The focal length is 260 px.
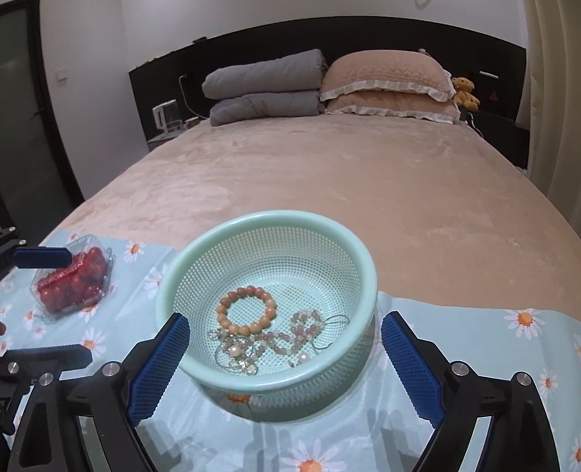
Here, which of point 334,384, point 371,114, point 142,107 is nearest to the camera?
point 334,384

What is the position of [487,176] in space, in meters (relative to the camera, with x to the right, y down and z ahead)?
(0.499, -0.154, 0.508)

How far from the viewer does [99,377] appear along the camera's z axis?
0.059m

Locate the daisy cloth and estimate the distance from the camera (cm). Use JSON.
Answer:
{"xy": [473, 344], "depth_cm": 20.4}

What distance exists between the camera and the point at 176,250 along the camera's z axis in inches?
15.31

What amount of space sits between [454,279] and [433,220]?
0.135 metres

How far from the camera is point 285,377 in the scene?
154 millimetres

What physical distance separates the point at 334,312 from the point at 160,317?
17.9 centimetres

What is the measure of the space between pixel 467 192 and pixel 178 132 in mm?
1692

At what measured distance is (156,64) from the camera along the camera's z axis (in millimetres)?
1552

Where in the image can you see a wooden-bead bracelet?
[246, 309]

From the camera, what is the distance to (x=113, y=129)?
5.369 feet

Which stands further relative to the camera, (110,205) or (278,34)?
(278,34)

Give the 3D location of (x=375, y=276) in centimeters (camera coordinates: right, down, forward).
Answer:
(7.2, 3.4, 21.0)

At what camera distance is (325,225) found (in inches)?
10.94

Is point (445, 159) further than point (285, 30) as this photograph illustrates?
No

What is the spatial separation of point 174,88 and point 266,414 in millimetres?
2134

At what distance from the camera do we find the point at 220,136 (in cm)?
103.0

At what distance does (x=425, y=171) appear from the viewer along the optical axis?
0.541m
